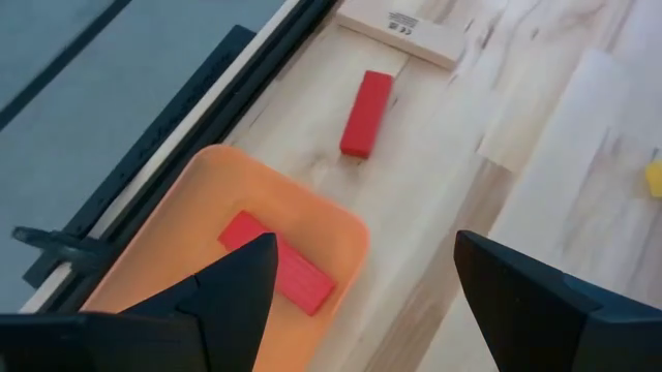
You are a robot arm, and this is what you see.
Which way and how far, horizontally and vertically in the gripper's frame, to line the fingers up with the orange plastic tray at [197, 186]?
The in-plane displacement from the gripper axis to the orange plastic tray at [197, 186] amounts to 4.1 inches left and 0.8 inches down.
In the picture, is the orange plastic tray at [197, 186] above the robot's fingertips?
Yes.
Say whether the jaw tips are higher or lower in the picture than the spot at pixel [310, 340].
The jaw tips are higher in the picture.
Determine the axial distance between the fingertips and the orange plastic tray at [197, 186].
Along the gripper's pointing direction, the orange plastic tray at [197, 186] lies ahead of the fingertips by 4.6 inches.
